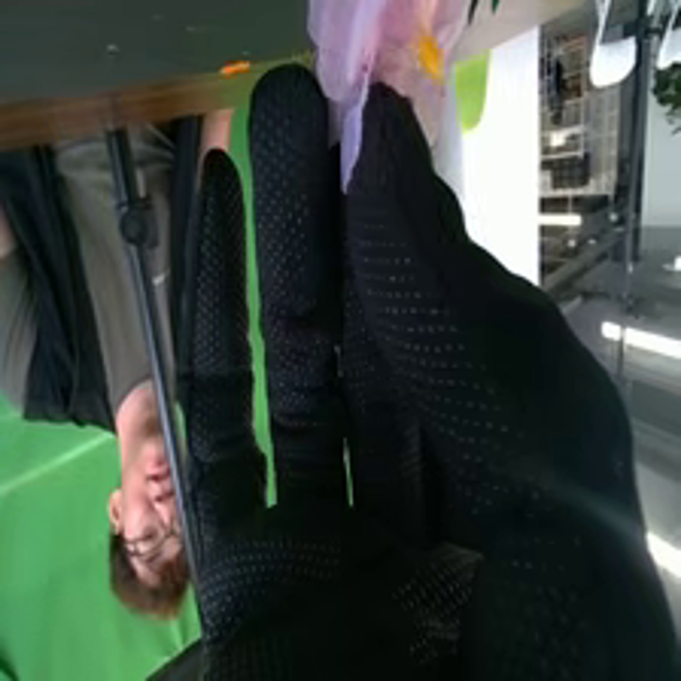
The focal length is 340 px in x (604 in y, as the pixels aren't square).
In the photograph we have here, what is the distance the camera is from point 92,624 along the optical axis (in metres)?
1.21

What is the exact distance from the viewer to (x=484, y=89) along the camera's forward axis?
8.954ft

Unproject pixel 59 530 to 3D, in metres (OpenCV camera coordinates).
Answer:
(-0.939, 0.357, 1.124)

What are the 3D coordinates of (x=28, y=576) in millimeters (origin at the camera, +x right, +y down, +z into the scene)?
(-1018, 433, 1104)

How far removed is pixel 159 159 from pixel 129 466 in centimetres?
37.2

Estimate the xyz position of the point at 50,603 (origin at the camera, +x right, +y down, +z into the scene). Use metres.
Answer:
(-0.983, 0.500, 1.142)

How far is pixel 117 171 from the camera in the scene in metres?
0.35

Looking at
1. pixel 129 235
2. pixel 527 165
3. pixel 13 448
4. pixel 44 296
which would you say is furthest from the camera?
pixel 527 165

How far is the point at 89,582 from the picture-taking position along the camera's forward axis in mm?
1186

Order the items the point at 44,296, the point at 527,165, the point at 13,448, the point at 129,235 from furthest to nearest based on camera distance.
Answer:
the point at 527,165 > the point at 13,448 > the point at 44,296 > the point at 129,235

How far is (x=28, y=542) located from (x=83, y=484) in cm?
17.2

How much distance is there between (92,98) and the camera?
0.24 meters

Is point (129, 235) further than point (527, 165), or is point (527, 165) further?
point (527, 165)

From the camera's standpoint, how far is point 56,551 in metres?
1.13

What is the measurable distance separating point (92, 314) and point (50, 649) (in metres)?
0.93

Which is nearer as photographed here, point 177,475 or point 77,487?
point 177,475

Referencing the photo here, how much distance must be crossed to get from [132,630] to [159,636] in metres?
0.10

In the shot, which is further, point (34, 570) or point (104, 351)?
point (34, 570)

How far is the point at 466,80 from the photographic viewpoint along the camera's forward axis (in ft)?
8.61

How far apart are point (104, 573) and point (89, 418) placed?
26.74 inches

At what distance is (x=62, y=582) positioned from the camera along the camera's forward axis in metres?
1.15

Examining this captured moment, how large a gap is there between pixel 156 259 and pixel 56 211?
166mm

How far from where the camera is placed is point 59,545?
1.13m
